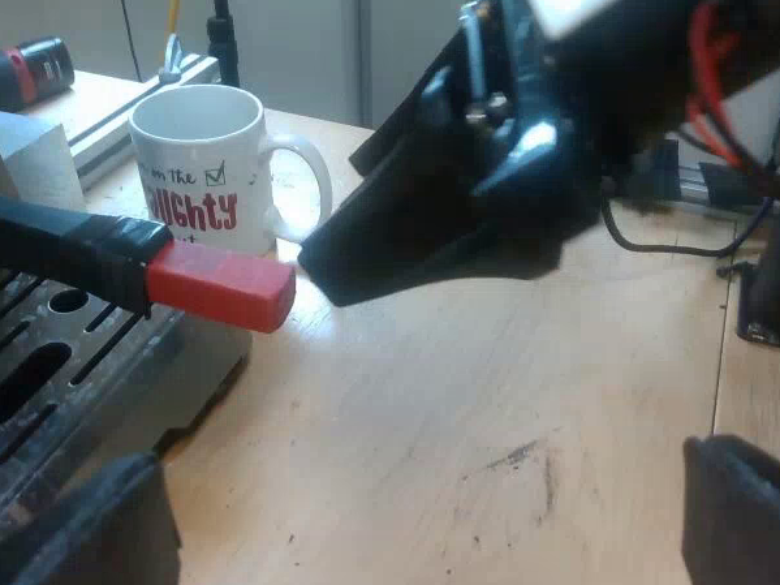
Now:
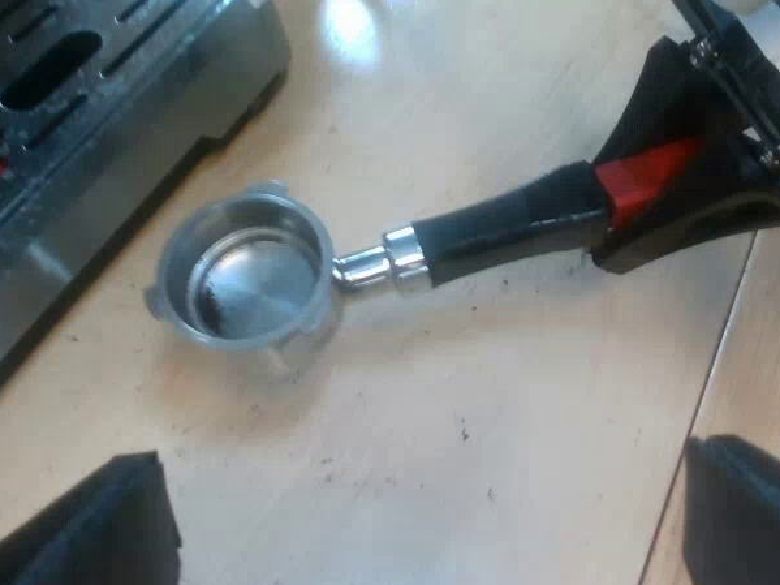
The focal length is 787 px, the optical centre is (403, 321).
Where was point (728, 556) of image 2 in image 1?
on the gripper
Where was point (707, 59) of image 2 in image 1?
moved
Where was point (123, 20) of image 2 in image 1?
[91, 329]
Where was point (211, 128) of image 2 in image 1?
[178, 418]
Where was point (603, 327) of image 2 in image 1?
[583, 576]
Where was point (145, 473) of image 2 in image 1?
on the gripper
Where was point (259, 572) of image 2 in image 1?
out of view
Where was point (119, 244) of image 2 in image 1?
hidden
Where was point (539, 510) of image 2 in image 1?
out of view
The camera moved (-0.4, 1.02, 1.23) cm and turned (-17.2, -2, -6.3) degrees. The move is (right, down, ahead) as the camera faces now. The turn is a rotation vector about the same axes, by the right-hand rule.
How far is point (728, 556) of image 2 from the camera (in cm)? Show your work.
Same point in image 1: it moves with the camera, so can't triangulate
Estimated depth ≈ 10.5 cm
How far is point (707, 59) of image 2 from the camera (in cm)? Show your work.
Same point in image 1: it moved, so can't triangulate
Estimated depth ≈ 26.2 cm
